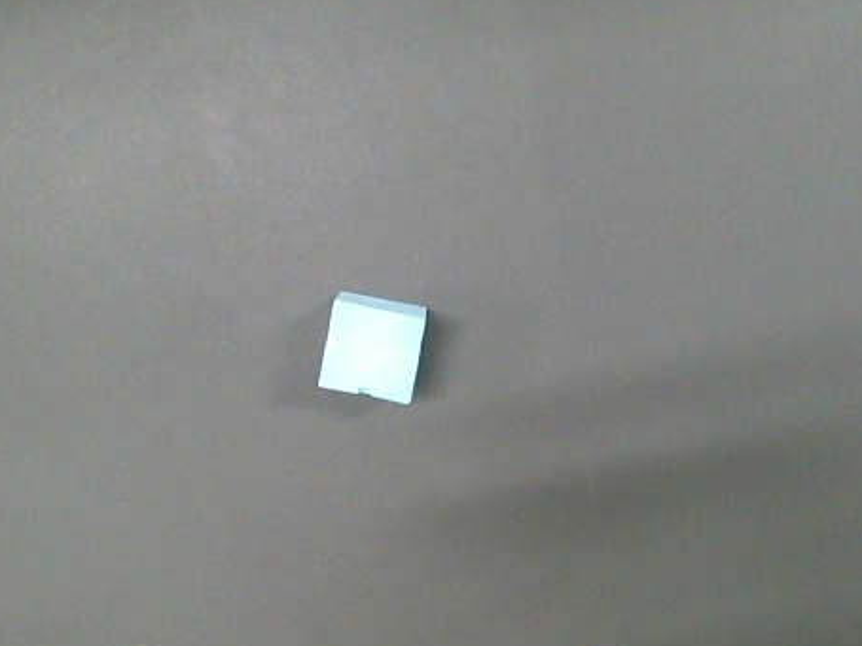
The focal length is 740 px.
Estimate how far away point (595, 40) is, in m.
0.482
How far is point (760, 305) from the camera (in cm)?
52.5
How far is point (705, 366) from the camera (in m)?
0.536
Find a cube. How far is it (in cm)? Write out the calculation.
Location: (374, 340)
Edges: (364, 394), (382, 299)
Apparent span = √((382 − 364)² + (394 − 299)²) = 97 px
True span ≈ 6.4 cm
Distance = focal length × true span / apparent span = 740 × 6.4 / 97 = 48.8 cm
